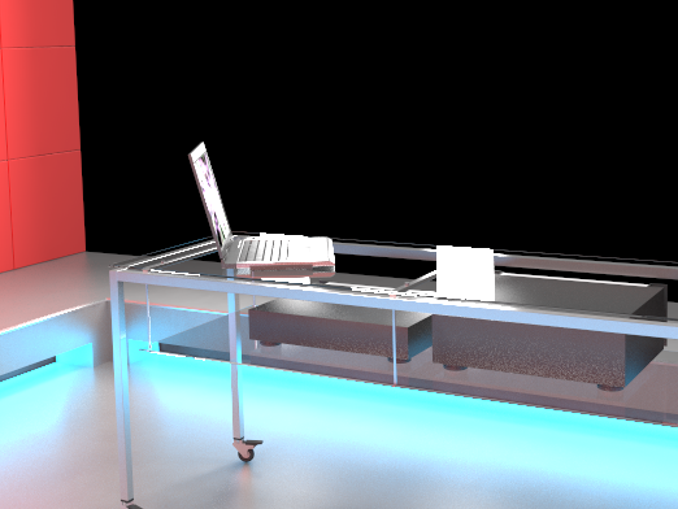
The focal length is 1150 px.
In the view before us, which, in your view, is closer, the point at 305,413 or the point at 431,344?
the point at 431,344

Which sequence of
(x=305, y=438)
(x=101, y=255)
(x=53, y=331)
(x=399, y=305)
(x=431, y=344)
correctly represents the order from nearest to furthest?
(x=399, y=305), (x=431, y=344), (x=305, y=438), (x=53, y=331), (x=101, y=255)

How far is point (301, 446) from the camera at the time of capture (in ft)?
11.8

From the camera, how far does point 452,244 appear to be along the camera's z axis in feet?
15.2

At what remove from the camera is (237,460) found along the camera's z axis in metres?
3.47

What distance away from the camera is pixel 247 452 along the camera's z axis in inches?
135

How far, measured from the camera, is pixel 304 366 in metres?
2.70

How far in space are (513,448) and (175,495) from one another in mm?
1031

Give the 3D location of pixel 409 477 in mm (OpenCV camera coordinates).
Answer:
(196, 626, 3327)

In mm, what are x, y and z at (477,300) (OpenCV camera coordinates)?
(283, 93, 2412)

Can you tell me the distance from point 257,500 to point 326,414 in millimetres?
739

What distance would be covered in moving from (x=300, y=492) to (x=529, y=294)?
3.54 feet

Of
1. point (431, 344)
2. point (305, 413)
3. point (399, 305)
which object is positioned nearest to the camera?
point (399, 305)

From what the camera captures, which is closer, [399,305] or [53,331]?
[399,305]

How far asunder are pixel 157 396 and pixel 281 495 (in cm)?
102

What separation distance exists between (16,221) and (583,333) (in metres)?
3.32

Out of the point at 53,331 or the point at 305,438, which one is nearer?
the point at 305,438

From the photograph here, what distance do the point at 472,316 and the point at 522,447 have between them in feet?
4.10

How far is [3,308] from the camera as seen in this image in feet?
14.4

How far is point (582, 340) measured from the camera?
248cm

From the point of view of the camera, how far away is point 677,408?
2.37 metres

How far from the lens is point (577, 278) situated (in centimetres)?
260

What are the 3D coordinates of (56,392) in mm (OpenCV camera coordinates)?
(-1023, 501, 4151)
